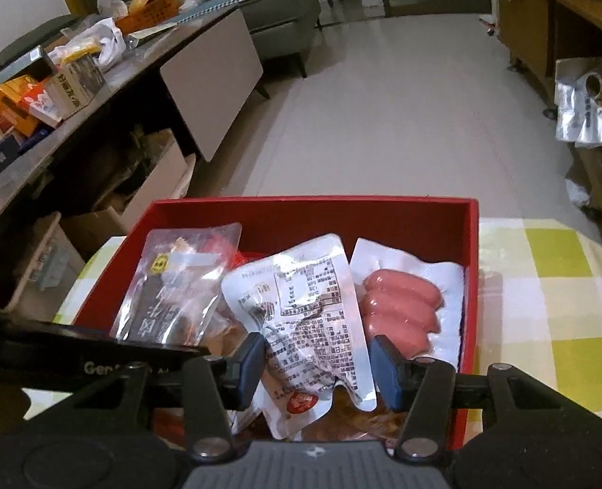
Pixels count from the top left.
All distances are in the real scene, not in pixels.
> Say how far the point at column 304, row 184 is from the point at column 313, row 13. Tell me briefly.
roughly 112.2 centimeters
> Which is more close to camera, the point at column 63, row 108 or the point at column 162, row 358? Tell me briefly.
the point at column 162, row 358
> How far away from the viewer does the point at column 583, row 197 sit? Tell me briefly.
Roughly 57.2 centimeters.
